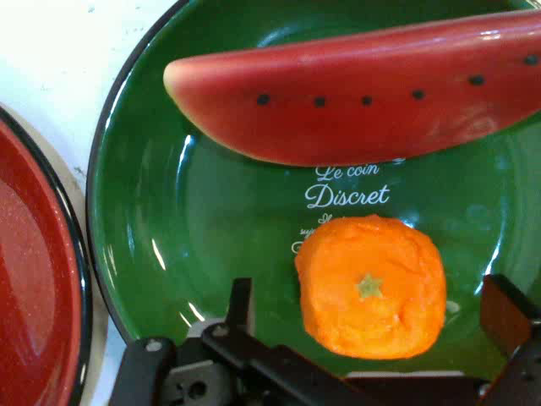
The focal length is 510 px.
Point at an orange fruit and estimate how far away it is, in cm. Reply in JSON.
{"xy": [370, 271], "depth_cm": 19.4}
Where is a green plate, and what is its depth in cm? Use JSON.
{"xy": [188, 216], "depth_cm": 25.1}
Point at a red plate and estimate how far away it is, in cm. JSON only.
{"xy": [46, 304], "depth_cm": 25.8}
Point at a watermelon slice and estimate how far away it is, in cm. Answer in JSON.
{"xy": [404, 92], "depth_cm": 17.8}
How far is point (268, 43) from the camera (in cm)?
24.2
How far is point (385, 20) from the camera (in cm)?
23.5
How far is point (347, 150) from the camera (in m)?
0.216
